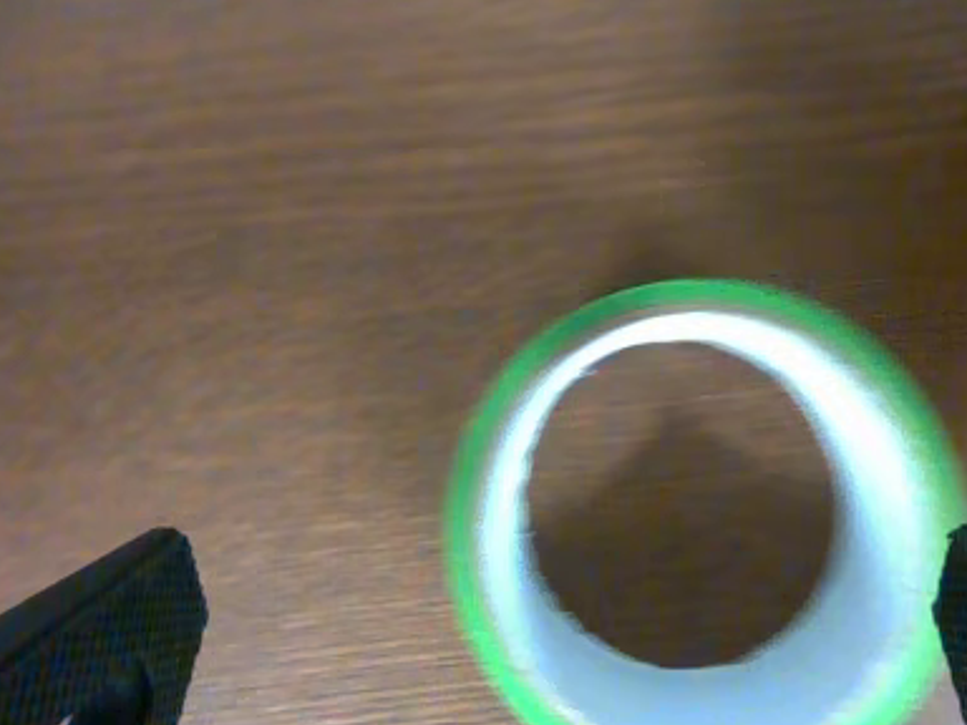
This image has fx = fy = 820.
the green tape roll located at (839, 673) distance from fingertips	8.2 cm
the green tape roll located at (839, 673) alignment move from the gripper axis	right: 4.8 cm and down: 5.8 cm
